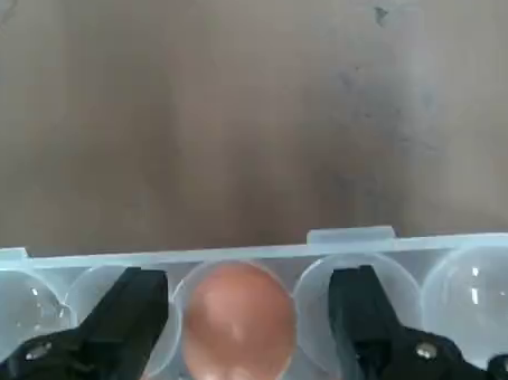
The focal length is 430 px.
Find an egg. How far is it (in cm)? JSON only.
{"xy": [238, 316], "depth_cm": 14.7}
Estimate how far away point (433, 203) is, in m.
0.180
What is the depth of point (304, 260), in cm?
16.3
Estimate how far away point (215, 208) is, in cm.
19.4
